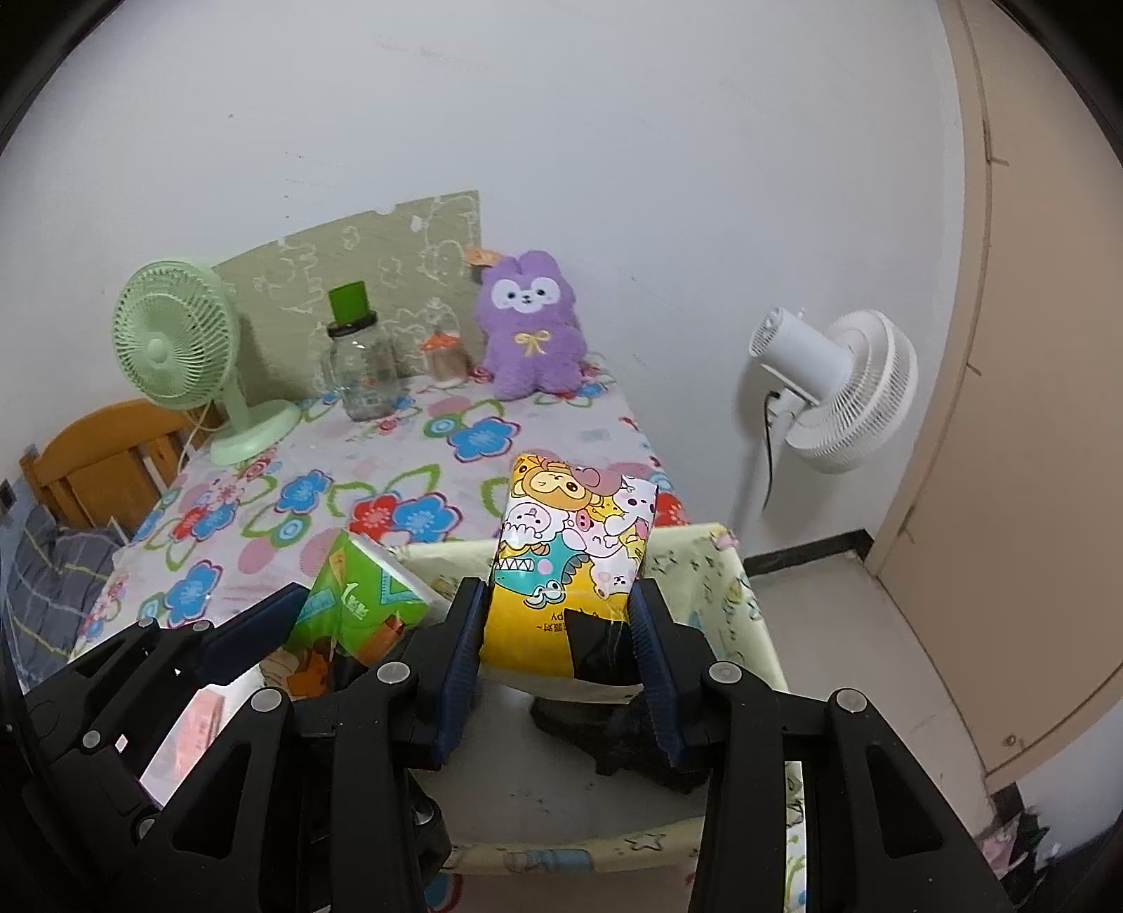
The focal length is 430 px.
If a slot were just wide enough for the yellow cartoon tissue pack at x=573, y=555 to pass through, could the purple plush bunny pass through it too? no
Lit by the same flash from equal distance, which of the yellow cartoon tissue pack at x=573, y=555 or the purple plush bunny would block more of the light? the purple plush bunny
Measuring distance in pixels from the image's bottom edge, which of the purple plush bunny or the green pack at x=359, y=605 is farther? the purple plush bunny
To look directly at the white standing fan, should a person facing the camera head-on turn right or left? left
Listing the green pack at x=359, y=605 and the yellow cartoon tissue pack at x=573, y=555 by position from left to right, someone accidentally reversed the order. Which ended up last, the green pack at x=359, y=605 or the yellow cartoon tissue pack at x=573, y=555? the green pack
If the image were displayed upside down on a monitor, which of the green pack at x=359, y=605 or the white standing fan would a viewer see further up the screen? the green pack
